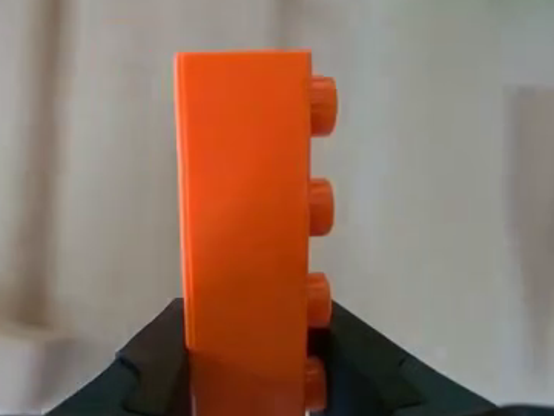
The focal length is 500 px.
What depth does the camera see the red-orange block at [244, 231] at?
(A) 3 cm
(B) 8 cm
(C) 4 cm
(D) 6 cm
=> B
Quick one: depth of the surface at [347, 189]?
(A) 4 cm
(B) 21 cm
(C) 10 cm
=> B
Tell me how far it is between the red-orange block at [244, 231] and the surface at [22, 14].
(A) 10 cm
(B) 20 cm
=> B
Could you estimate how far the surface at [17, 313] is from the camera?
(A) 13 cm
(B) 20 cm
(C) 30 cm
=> B
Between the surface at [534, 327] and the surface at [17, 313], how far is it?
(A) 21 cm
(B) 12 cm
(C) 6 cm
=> A
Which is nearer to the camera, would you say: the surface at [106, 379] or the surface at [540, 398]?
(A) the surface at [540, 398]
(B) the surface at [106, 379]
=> B
